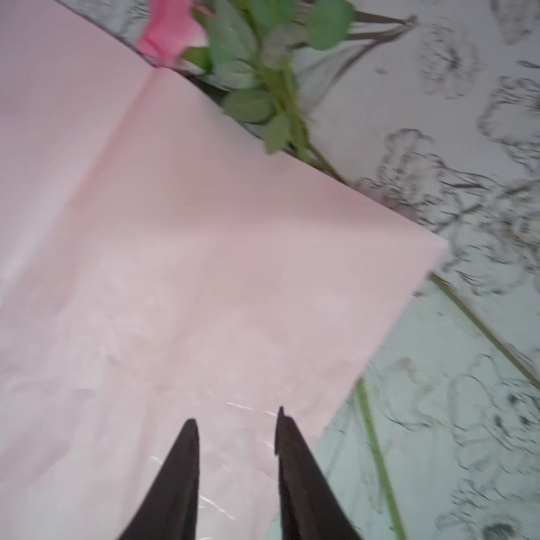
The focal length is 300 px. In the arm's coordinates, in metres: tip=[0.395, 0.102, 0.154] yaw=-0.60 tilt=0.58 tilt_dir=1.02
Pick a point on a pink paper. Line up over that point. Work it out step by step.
Pink paper: at (168, 276)
Going straight down, the gripper lands at: (239, 353)
Gap right in the picture ≈ -0.057 m
Gap up in the picture ≈ 0.057 m
Picture right, in the arm's axes = (cos(yaw), sin(yaw)) = (cos(-0.60), sin(-0.60)) = (0.825, -0.565)
Picture up, in the arm's axes = (-sin(yaw), cos(yaw)) = (0.565, 0.825)
Move = gap right × picture right + gap up × picture up = -0.057 × (0.825, -0.565) + 0.057 × (0.565, 0.825) = (-0.015, 0.079) m
New position = tip + move = (0.395, 0.102) + (-0.015, 0.079) = (0.380, 0.181) m
Distance to move = √((-0.015)² + 0.079²) = 0.080 m
Already lined up (within 0.02 m)? 0.080 ≥ 0.02, so no
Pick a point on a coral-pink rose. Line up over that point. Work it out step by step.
Coral-pink rose: at (170, 32)
Going straight down, the gripper lands at: (239, 353)
Gap right in the picture ≈ -0.050 m
Gap up in the picture ≈ 0.223 m
Picture right, in the arm's axes = (cos(yaw), sin(yaw)) = (cos(-0.60), sin(-0.60)) = (0.825, -0.565)
Picture up, in the arm's axes = (-sin(yaw), cos(yaw)) = (0.565, 0.825)
Move = gap right × picture right + gap up × picture up = -0.050 × (0.825, -0.565) + 0.223 × (0.565, 0.825) = (0.085, 0.212) m
New position = tip + move = (0.395, 0.102) + (0.085, 0.212) = (0.480, 0.314) m
Distance to move = √(0.085² + 0.212²) = 0.228 m
Already lined up (within 0.02 m)? 0.228 ≥ 0.02, so no
